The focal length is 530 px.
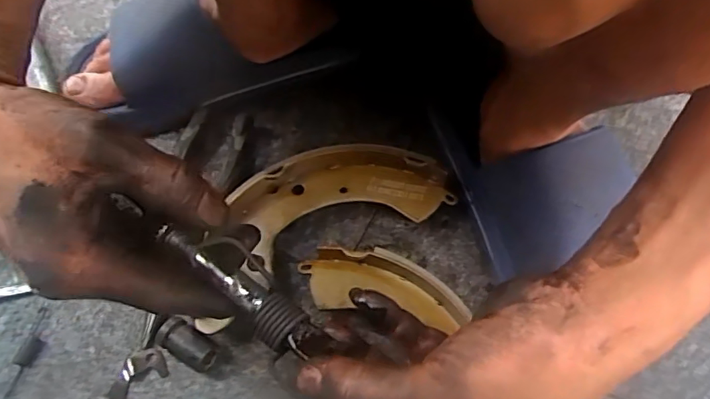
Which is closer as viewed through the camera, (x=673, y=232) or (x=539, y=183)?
(x=673, y=232)

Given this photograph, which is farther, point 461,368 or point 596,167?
point 596,167

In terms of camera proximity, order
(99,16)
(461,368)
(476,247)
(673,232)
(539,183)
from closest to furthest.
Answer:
(461,368), (673,232), (539,183), (476,247), (99,16)

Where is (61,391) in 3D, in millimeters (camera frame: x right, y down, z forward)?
(-200, 132, 364)

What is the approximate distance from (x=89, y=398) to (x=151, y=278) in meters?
0.191

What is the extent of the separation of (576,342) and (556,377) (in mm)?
15

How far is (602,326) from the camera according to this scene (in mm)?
187

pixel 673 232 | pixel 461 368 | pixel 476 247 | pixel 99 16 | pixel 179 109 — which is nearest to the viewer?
pixel 461 368

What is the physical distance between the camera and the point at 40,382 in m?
0.370

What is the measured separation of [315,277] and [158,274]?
0.158m

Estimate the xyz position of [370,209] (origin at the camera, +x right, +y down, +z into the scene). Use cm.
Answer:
(1.3, 0.9, 43.1)

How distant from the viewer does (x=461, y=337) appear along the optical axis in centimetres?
19.4

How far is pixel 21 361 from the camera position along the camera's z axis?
371 millimetres

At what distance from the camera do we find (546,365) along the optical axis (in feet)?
0.594

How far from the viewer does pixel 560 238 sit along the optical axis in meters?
0.342

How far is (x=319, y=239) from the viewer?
0.422 m

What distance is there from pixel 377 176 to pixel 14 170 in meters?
0.258

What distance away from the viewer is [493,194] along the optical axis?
38.7 cm

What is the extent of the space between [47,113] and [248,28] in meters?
0.222

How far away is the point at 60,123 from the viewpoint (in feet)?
0.703

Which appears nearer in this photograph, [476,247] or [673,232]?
[673,232]

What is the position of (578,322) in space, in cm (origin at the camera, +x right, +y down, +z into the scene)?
(8.4, 4.7, 19.1)
